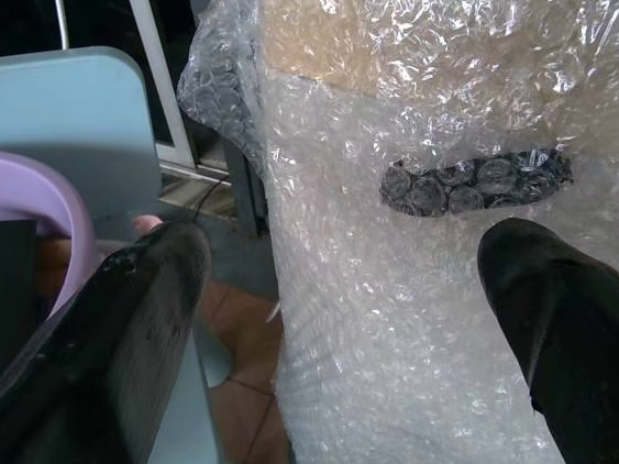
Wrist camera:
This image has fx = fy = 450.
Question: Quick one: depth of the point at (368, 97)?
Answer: 11 centimeters

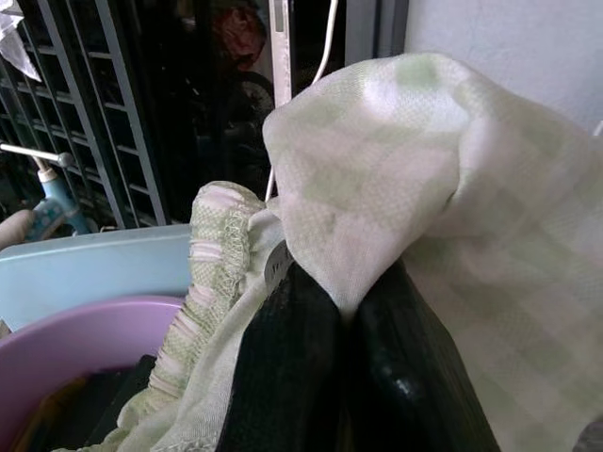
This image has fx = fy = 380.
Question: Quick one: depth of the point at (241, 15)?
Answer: 89 centimeters

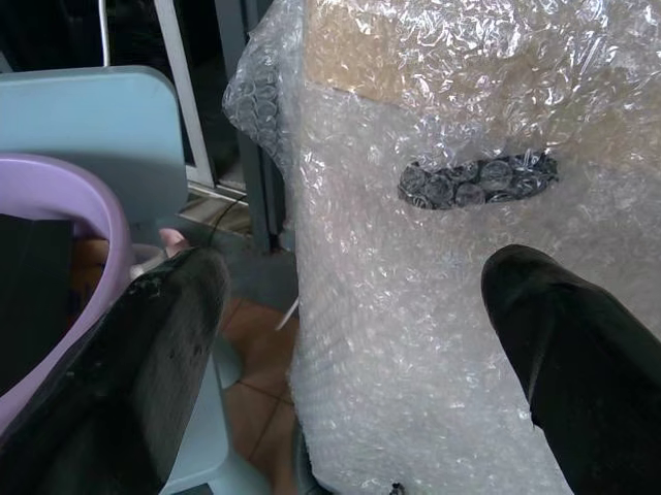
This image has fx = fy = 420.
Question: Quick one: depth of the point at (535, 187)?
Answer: 12 centimeters

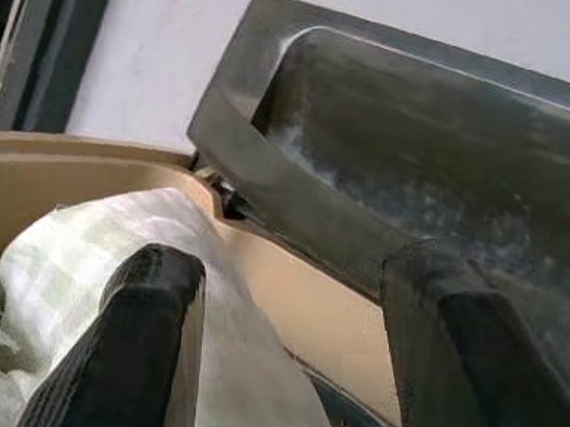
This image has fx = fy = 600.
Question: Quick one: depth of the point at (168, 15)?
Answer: 74 centimeters

